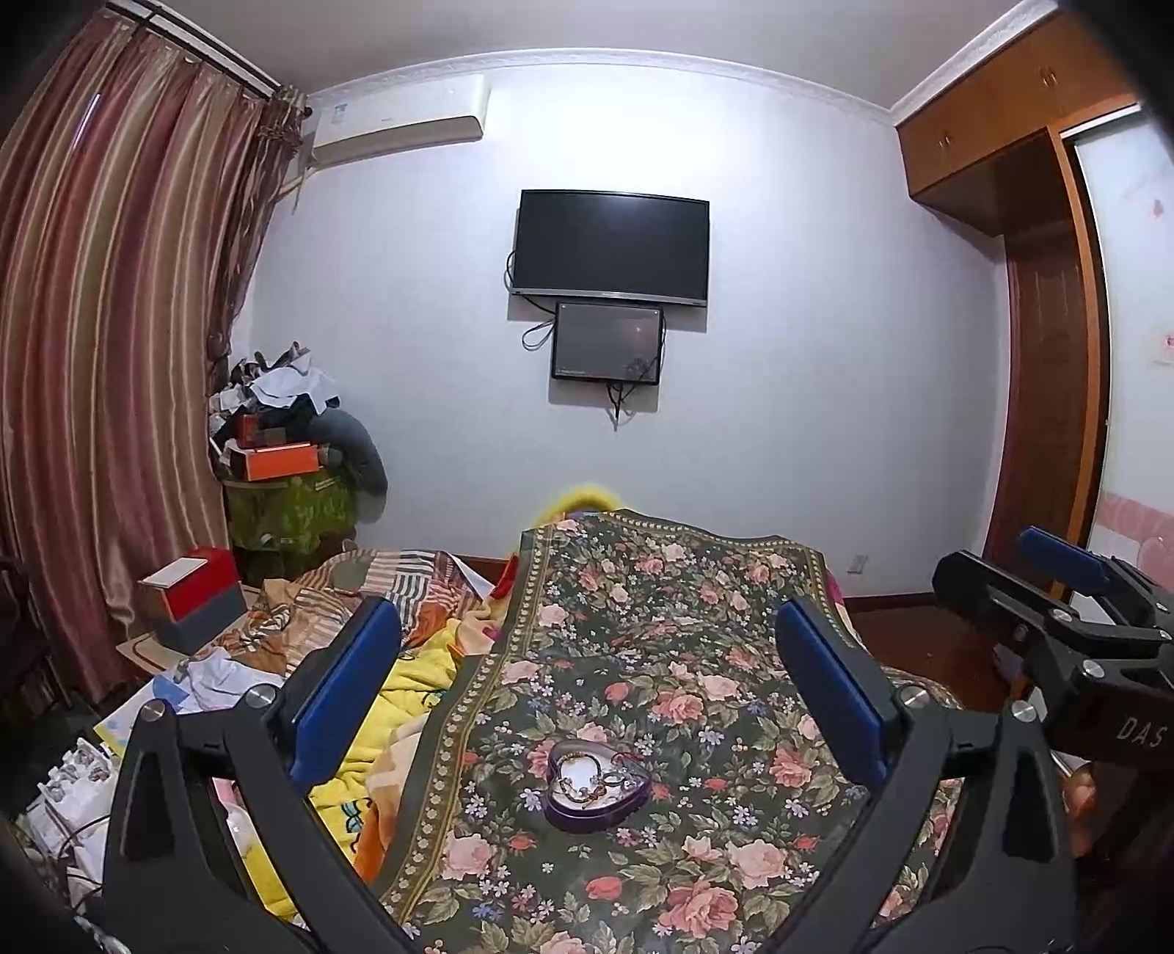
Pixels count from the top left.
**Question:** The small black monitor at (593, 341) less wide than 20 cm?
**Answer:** no

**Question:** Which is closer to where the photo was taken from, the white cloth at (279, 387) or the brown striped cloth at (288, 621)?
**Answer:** the brown striped cloth

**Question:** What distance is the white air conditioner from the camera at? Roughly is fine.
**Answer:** ~136 cm

